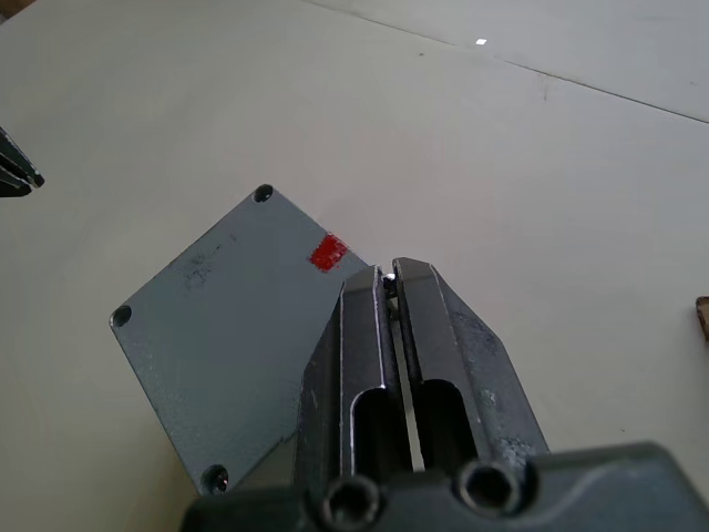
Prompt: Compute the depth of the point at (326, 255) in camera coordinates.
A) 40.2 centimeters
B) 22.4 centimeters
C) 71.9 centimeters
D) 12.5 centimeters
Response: D

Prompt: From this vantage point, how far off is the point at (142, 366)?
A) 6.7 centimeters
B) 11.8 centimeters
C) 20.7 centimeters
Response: B

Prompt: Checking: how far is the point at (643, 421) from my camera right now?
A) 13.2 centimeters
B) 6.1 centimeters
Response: A

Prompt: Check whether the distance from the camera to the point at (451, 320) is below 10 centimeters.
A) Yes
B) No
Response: A

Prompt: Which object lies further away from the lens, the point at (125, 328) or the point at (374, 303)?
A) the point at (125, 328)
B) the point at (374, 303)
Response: A

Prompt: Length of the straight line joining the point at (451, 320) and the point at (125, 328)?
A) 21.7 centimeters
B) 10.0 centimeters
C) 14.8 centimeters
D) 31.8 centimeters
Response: B

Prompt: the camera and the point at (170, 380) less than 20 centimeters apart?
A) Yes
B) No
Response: A

